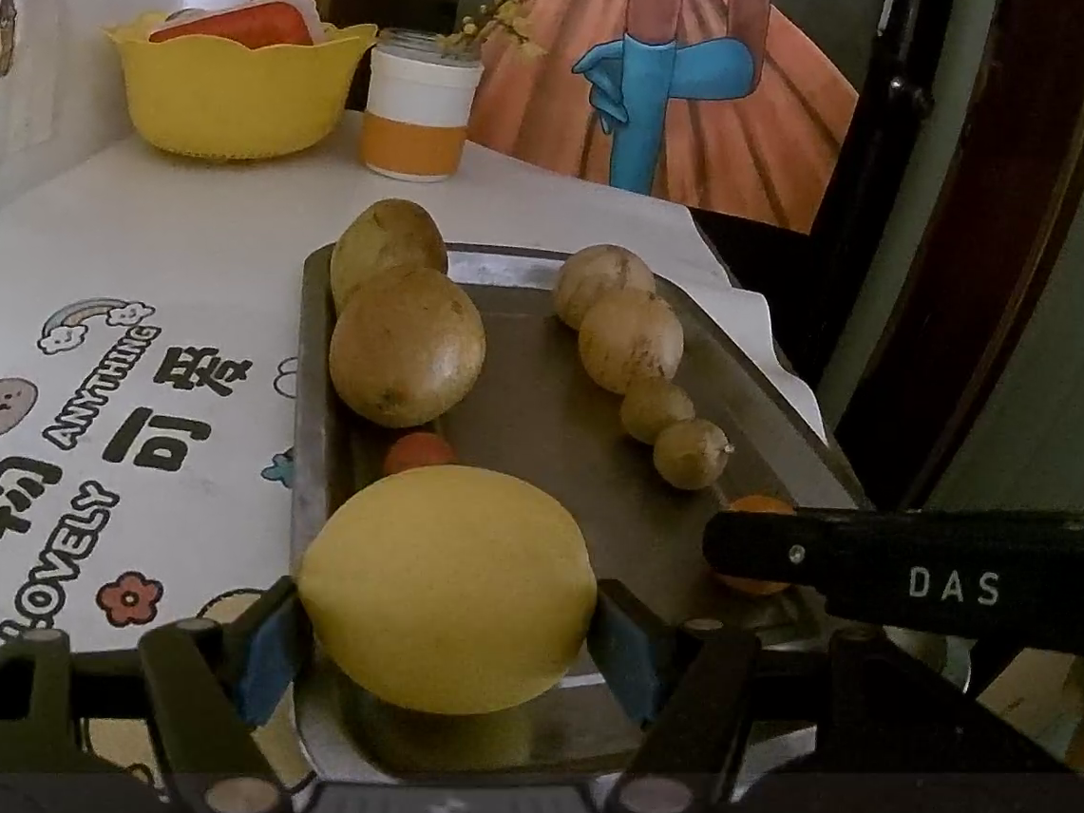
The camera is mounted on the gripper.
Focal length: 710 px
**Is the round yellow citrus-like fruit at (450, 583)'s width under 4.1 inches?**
yes

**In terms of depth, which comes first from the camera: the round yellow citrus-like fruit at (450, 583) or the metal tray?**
round yellow citrus-like fruit

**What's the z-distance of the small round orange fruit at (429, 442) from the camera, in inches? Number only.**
8.9

